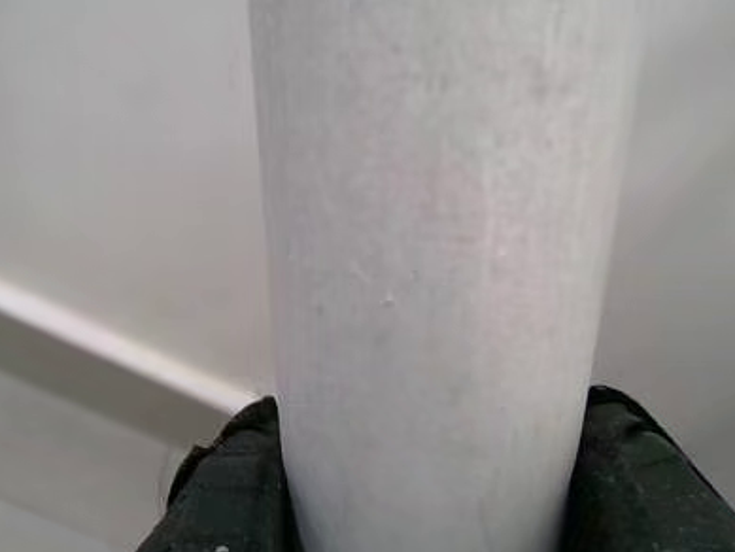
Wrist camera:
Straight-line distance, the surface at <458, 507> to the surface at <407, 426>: 1 cm.
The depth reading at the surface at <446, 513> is 7 cm.
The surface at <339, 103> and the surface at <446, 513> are 4 cm apart.
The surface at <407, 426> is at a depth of 7 cm.
